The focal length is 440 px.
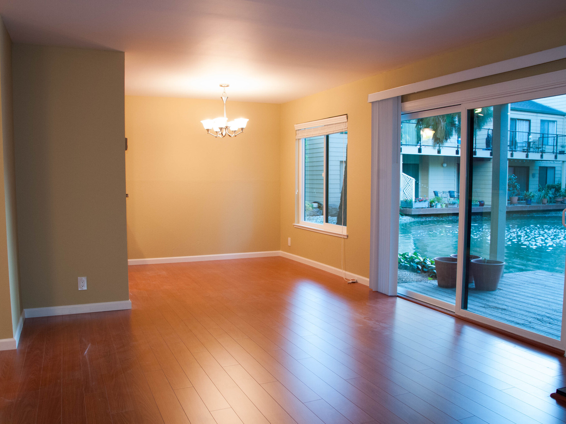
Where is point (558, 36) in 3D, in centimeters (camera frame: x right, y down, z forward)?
(205, -131, 322)

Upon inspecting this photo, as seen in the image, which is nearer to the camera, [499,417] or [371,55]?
[499,417]

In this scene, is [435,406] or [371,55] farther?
[371,55]

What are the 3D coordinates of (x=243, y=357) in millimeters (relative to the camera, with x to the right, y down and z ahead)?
(-285, 1058, 3212)

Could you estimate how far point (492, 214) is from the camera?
3832mm

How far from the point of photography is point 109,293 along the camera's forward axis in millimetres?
4430

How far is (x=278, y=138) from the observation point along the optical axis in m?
7.43

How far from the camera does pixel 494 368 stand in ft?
9.70

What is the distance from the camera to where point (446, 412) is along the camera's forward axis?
94.6 inches

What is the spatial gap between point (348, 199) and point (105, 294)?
10.1 ft

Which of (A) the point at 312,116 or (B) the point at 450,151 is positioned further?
(A) the point at 312,116

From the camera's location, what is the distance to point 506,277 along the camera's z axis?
147 inches

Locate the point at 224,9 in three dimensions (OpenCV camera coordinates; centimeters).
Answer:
(-42, -146, 317)

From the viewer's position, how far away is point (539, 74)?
333cm

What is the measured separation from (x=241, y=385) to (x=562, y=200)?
2.69m

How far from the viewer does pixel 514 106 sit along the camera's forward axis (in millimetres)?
3590

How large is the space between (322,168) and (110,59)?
3.27 m

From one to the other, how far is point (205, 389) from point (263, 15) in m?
2.64

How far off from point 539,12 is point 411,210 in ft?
7.43

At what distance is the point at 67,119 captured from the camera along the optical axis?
4191mm

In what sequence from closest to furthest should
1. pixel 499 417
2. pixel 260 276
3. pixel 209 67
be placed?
pixel 499 417, pixel 209 67, pixel 260 276

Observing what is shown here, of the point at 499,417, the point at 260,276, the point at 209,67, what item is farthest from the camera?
the point at 260,276

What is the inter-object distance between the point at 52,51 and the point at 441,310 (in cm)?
447
